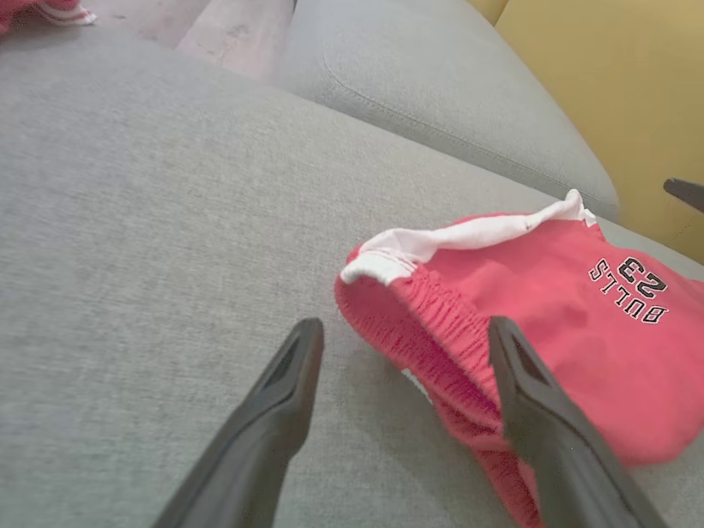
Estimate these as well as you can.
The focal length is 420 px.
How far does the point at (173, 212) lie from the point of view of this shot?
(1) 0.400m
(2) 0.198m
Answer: (2)
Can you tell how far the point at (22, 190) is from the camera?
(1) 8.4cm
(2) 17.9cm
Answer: (2)
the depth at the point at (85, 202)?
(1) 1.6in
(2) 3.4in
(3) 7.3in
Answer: (3)
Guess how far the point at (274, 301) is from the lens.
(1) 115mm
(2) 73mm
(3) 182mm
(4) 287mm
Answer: (3)
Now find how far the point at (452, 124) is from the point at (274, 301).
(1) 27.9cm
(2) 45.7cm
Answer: (2)
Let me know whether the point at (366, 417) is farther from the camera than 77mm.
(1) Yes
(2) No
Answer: (1)
